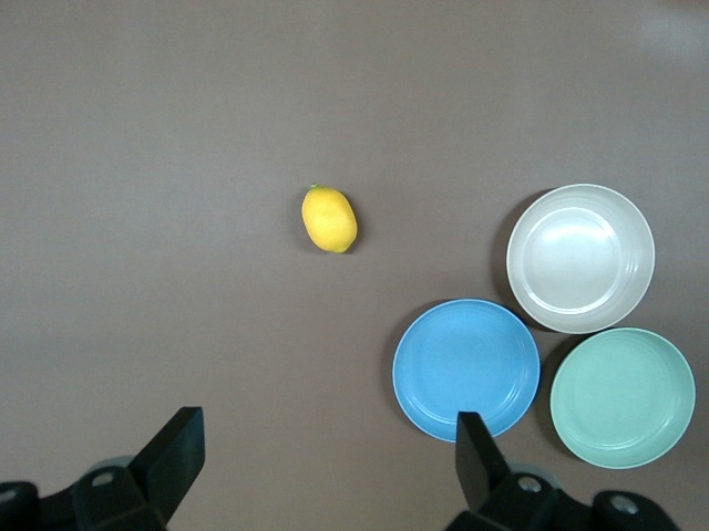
**From where this photo was taken, how far away is the empty blue plate (centimetres)? Tell me briefly.**
Roughly 59.0 cm.

**is there a mint plate here**
yep

**Give me the depth of the point at x=435, y=344. Report lengths in centimetres. Tell me briefly.**
Roughly 58.7 cm.

**Any beige plate in view?**
yep

